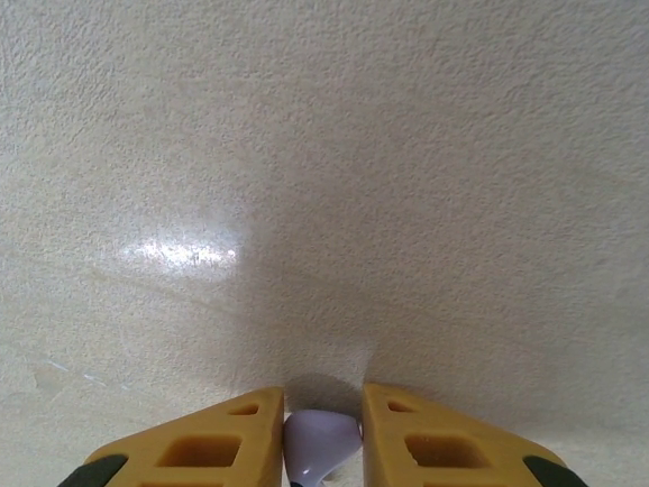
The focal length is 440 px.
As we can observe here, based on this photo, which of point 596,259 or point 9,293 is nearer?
point 596,259

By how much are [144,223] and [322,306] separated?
0.118 feet

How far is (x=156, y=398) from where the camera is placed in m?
0.10

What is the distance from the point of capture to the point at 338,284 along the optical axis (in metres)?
0.08

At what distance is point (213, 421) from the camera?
2.95 inches

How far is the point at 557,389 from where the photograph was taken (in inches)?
3.23

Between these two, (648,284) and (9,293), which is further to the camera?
(9,293)

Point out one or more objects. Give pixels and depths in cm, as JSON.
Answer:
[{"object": "purple earbud", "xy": [318, 442], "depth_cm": 8.7}]

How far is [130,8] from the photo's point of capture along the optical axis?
0.206 ft

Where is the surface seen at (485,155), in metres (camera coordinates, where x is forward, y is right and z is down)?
(0.064, 0.023, -0.013)

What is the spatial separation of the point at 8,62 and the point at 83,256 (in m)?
0.04

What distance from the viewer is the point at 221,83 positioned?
0.07m

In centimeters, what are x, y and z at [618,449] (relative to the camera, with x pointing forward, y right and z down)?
(8.6, 5.8, 4.1)

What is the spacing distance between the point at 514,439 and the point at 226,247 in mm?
57

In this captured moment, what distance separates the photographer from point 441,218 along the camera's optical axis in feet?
0.23

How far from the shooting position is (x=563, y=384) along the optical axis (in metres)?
0.08

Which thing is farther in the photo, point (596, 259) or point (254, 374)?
point (254, 374)
